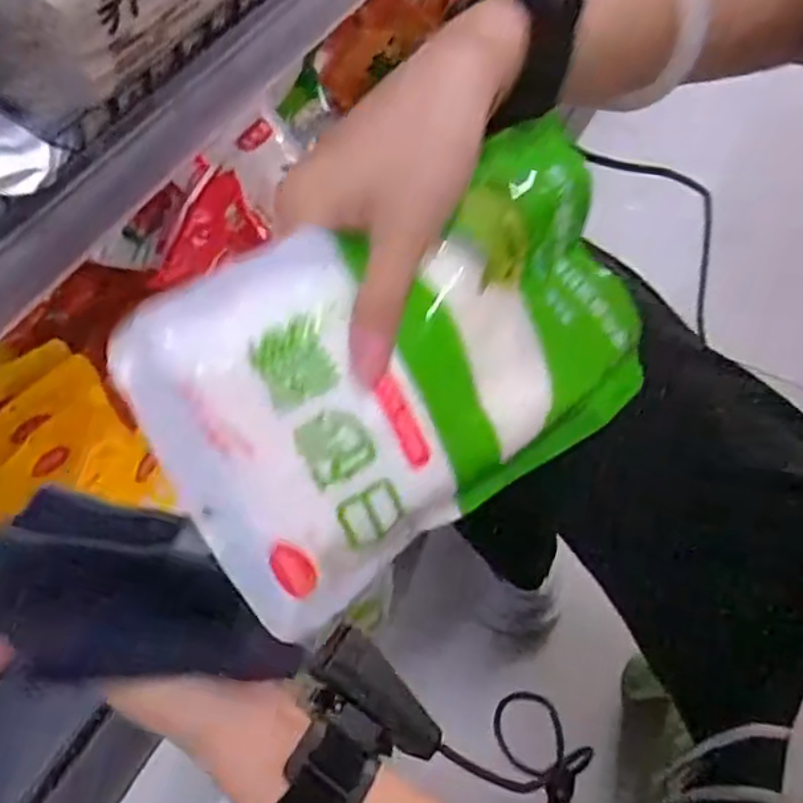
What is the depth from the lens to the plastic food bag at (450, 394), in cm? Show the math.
Opposite edges: (177, 503), (610, 269)
Physical size across the view ≈ 20.1 cm
Size in the image = √((610 - 177)² + (503 - 269)²) = 492 px
Focal length ≈ 770 px
Distance from the camera = focal length · physical size / size in the image = 770 · 20.1 / 492 = 31.5 cm
